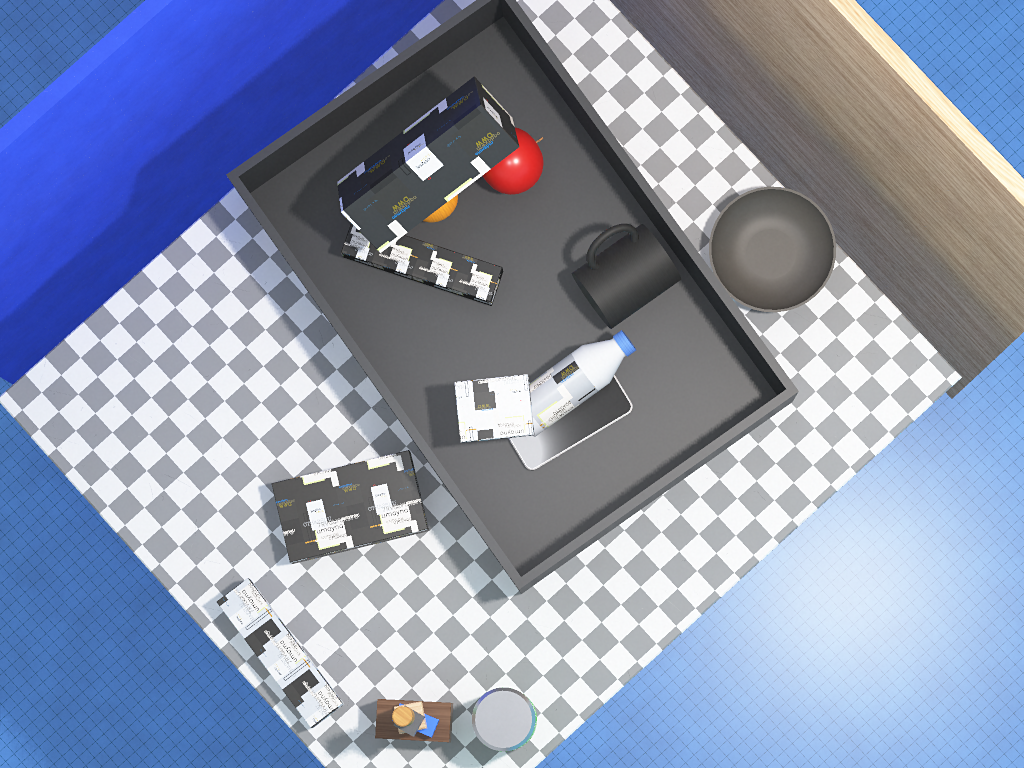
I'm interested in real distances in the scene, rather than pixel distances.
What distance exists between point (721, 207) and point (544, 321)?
0.841 feet

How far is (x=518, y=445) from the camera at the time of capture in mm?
3730

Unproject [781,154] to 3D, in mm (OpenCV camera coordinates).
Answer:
(355, -303, 4090)

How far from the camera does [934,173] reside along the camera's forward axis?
3.434 metres

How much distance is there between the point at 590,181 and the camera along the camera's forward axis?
377.2 centimetres

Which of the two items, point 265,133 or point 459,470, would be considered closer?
point 459,470

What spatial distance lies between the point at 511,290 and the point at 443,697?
0.497 metres

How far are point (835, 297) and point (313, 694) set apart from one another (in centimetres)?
78.8

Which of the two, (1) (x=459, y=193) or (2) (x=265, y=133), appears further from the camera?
(2) (x=265, y=133)

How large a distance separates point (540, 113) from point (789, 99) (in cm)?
30.4

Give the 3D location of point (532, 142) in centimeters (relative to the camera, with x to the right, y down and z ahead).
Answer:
(2.5, -28.9, 371.4)

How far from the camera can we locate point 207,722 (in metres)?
4.382

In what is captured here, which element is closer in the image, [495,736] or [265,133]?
[495,736]

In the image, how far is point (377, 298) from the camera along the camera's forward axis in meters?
3.763

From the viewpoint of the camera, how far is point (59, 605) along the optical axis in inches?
173.47

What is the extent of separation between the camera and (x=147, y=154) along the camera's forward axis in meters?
3.867

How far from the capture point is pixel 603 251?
3707 millimetres
